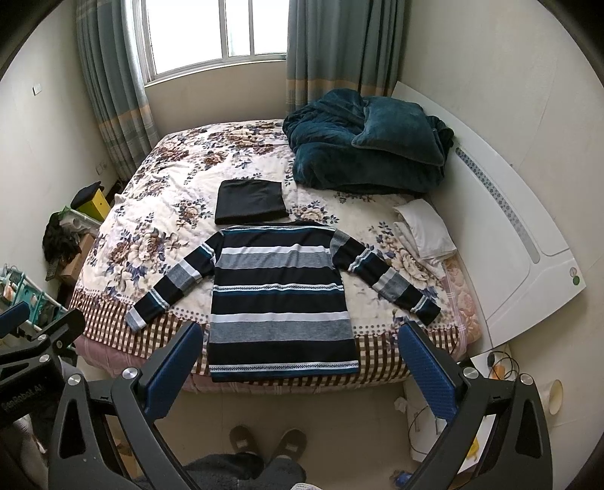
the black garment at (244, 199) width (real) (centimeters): 30
